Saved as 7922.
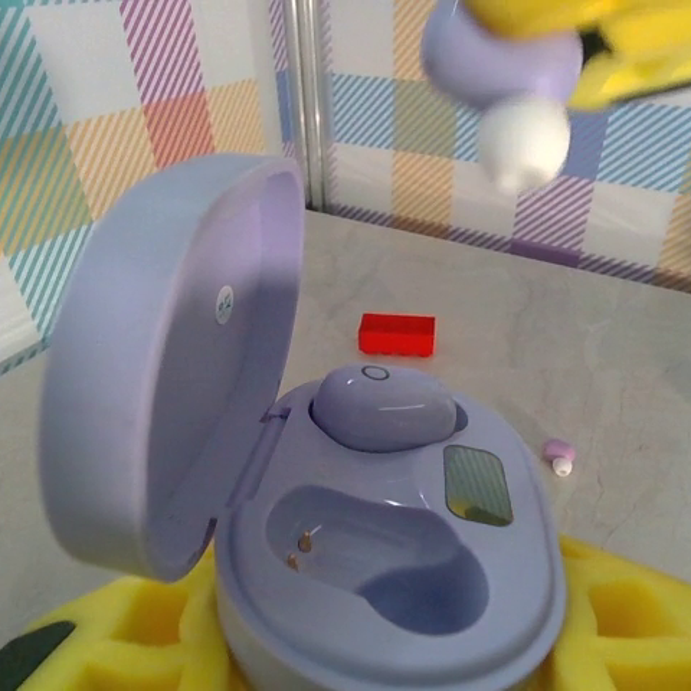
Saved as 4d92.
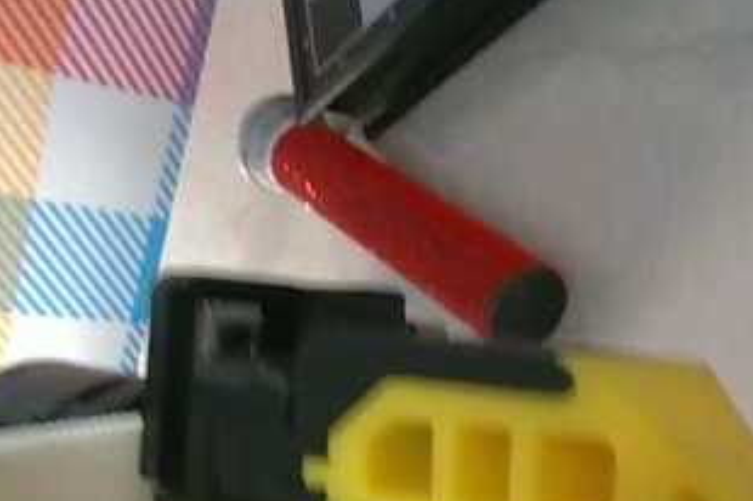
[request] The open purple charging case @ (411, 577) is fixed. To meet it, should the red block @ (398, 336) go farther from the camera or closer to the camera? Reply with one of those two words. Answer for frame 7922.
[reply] closer
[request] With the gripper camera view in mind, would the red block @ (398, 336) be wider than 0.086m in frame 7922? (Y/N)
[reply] N
